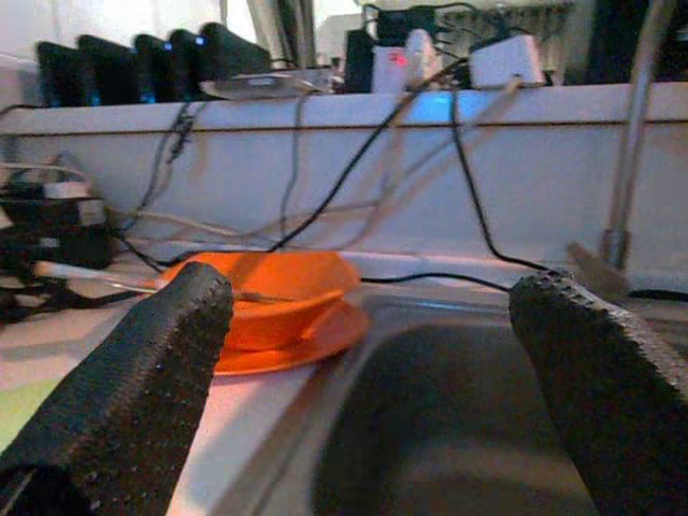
- What's the range from the camera to the bowl located at (285, 273), in centimetres? Number only.
= 46.2
- what depth is the faucet located at (634, 129) at
Report lengths in centimetres. Number only.
= 40.3
- Is the separation between point (431, 303) and the camera under 110 cm?
= Yes.
- From the camera's point of view, is point (231, 396) or point (166, 486) farther away?
= point (231, 396)
- ok so point (77, 197) and point (587, 324), which one is further away from the camera in this shot
= point (77, 197)
- What distance is point (169, 87) from the camera at, in centimetres? Number only.
= 65.0
- Give the 3D distance separating point (77, 197) and point (169, 87). Report lengths in centimetres. Number only.
= 21.0
- What's the distance to point (598, 163) from the camera position, in centimetres? Number only.
= 44.7
